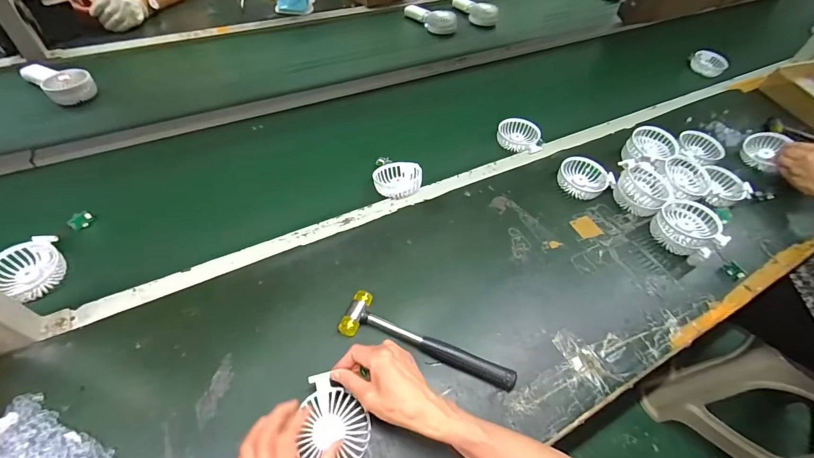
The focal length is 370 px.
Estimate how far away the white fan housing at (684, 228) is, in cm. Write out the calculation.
Edge pixels: (652, 236), (730, 236)
Real size ≈ 13.7 cm
Apparent size = 730 − 652 = 78 px
Depth = focal length × real size ÷ apparent size = 370 × 13.7 ÷ 78 = 65.0 cm
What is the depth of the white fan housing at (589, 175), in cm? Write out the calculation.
Edge pixels: (556, 179), (615, 179)
Real size ≈ 11.5 cm
Apparent size = 615 − 556 = 59 px
Depth = focal length × real size ÷ apparent size = 370 × 11.5 ÷ 59 = 72.1 cm
